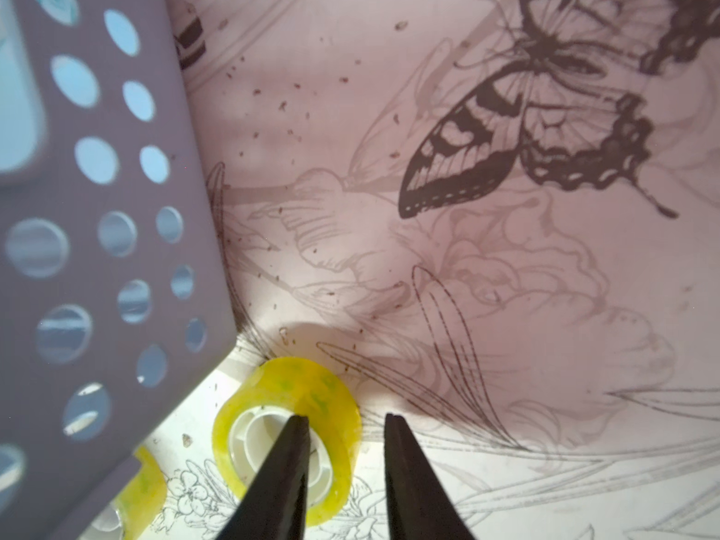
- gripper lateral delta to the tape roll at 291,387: left by 2 centimeters
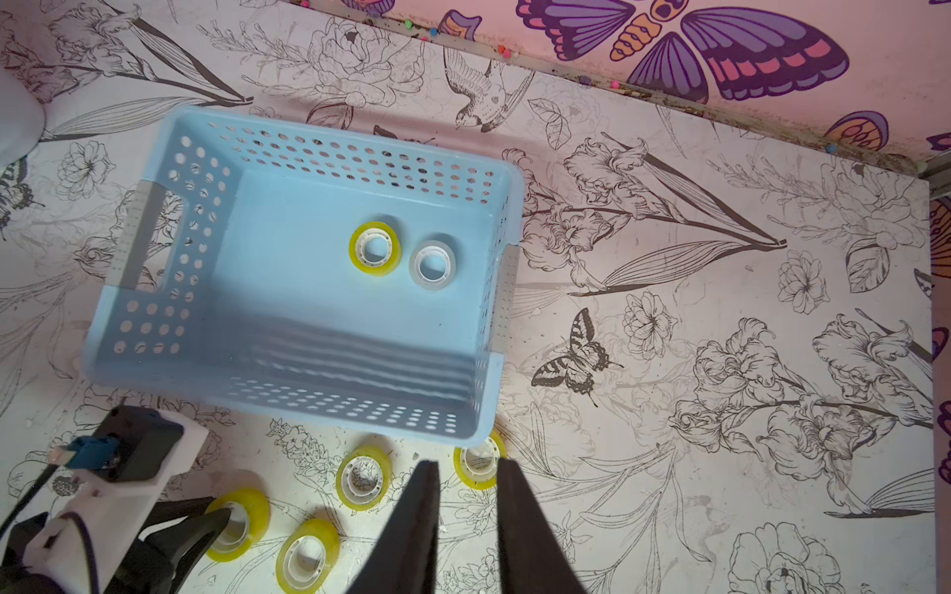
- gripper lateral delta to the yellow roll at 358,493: left by 10 centimeters
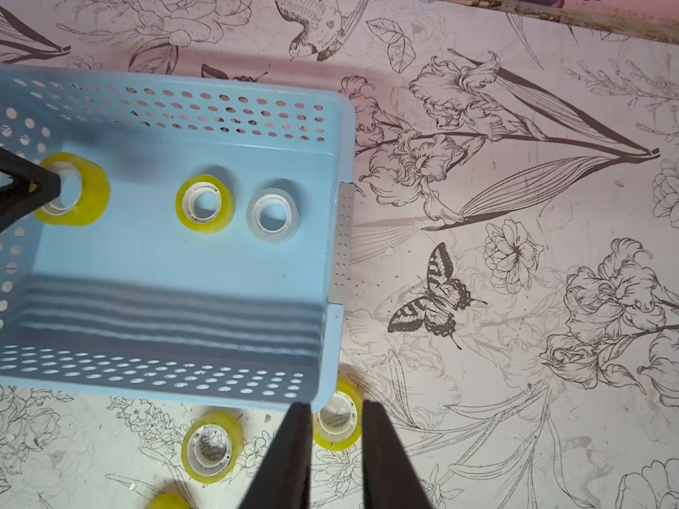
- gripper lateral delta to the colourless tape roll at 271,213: left by 7 centimeters
